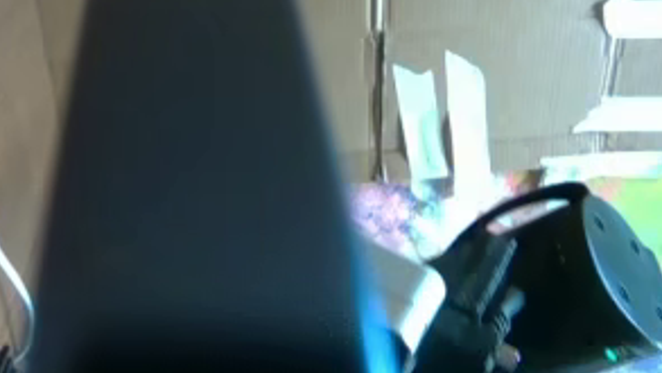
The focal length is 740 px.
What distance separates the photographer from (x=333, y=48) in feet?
3.225

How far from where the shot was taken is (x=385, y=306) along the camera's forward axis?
0.200 metres

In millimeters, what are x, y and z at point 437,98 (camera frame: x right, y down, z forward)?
(137, -120, 1039)

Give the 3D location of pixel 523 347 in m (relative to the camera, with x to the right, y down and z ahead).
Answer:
(0.065, 0.056, 0.274)

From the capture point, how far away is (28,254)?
0.780m

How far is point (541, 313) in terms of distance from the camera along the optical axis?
26.9 centimetres

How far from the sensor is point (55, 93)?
94.0 cm

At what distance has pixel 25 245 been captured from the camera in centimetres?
77.3

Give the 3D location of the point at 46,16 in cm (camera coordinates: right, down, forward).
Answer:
(-37.0, -22.2, 90.4)

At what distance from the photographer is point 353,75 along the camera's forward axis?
1005 millimetres

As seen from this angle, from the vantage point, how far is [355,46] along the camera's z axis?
3.235ft

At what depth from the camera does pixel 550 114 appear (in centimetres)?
107.5
